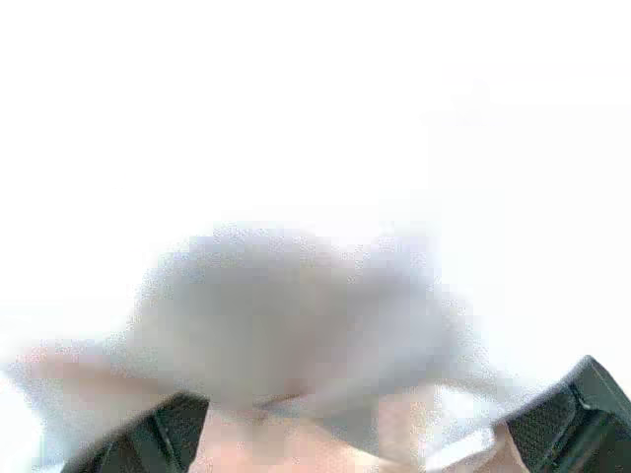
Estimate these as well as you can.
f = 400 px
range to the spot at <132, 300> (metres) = 0.06
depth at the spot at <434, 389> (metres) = 0.07
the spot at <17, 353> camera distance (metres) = 0.06
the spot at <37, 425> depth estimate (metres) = 0.06
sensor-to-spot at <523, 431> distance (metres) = 0.07
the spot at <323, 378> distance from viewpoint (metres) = 0.07
